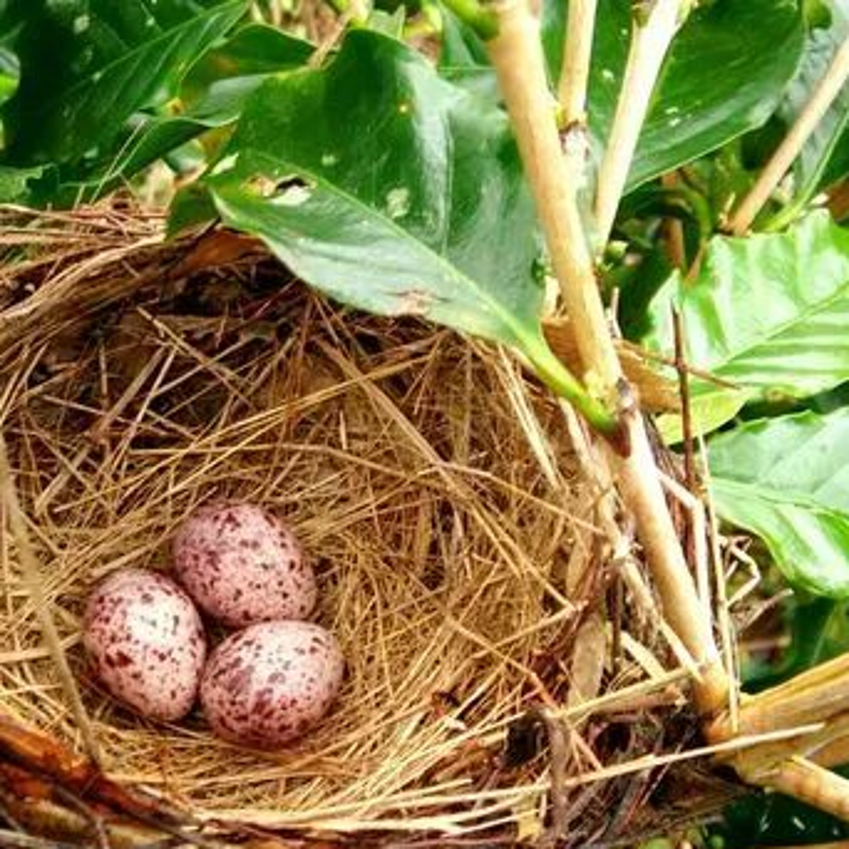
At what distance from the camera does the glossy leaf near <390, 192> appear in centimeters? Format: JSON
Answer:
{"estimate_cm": 26.4}
